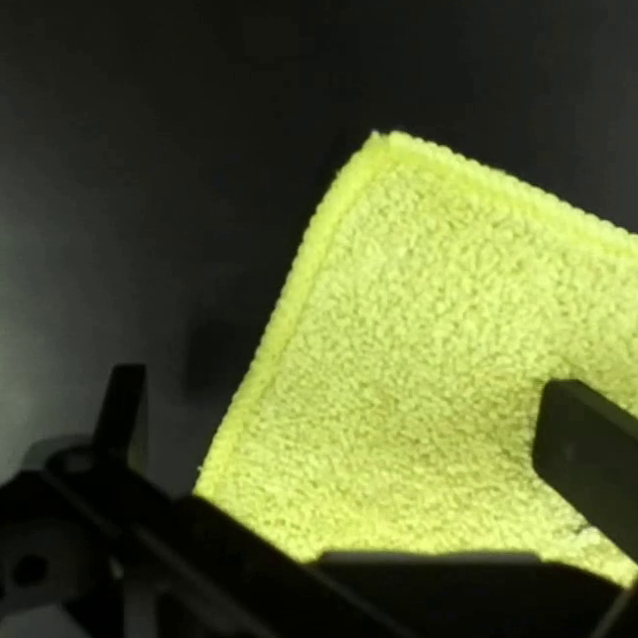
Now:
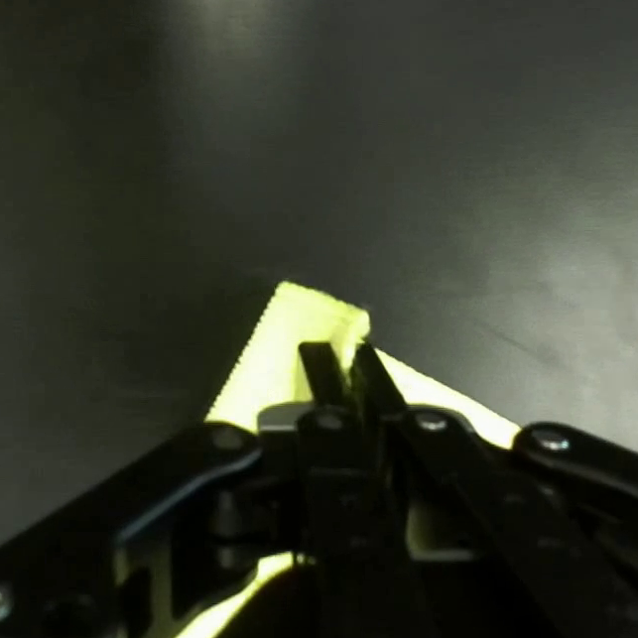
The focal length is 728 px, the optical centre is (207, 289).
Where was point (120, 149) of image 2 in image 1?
[181, 32]
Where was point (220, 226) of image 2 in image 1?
[324, 96]
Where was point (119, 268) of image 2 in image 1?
[213, 178]
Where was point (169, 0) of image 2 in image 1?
out of view
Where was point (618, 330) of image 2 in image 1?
out of view
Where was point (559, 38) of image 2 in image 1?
out of view
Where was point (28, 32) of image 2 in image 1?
out of view
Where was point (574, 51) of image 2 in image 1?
out of view
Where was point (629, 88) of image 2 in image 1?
out of view
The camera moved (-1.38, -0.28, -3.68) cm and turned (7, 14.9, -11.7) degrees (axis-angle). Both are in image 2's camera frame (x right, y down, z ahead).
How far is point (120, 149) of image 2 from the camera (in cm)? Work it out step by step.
In image 1: (181, 32)
Lens distortion: small
Corrected for the turn = (181, 32) rotated by (-7, -14.9, 11.7) degrees = (36, 102)
Disparity in x = 36 - 120 = -84 px
Pixels from centre = 36 - 207 = -171 px
Depth = (focal length * move right - pixels from centre * move ahead) / disparity = (728 * (-1.38) - (-171) * (-3.68)) / (-84) = (-1004.64 - 629.28) / (-84) = -1633.92 / (-84) = 19.5 cm
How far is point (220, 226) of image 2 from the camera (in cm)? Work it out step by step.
In image 1: (324, 96)
Lens distortion: small
Corrected for the turn = (324, 96) rotated by (-7, -14.9, 11.7) degrees = (161, 198)
Disparity in x = 161 - 220 = -59 px
Pixels from centre = 161 - 207 = -46 px
Depth = (focal length * move right - pixels from centre * move ahead) / disparity = (728 * (-1.38) - (-46) * (-3.68)) / (-59) = (-1004.64 - 169.28) / (-59) = -1173.92 / (-59) = 19.9 cm
